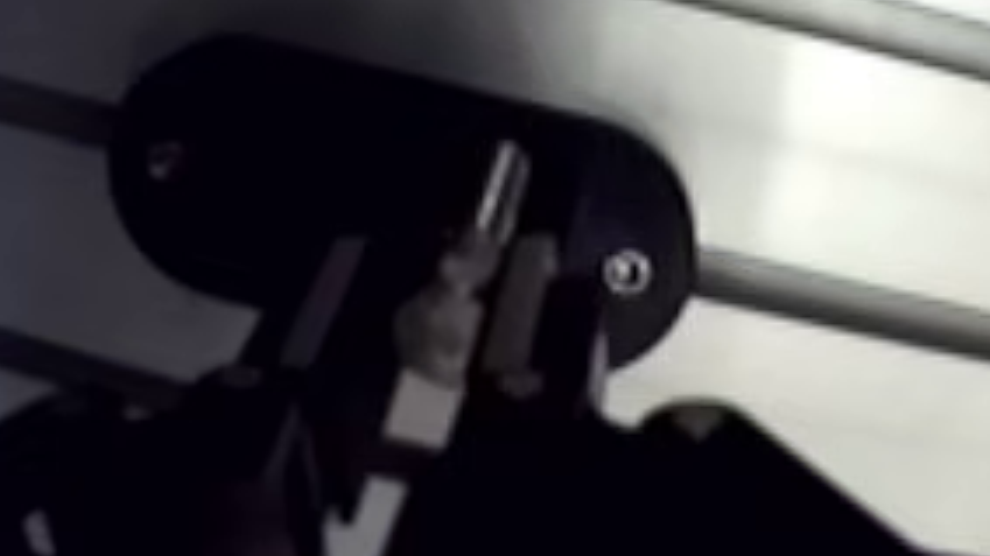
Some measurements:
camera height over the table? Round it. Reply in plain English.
It's 0.22 m up.
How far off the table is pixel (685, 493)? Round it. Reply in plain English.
It's 0.11 m up.
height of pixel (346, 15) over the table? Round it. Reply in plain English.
It's 0.00 m up.
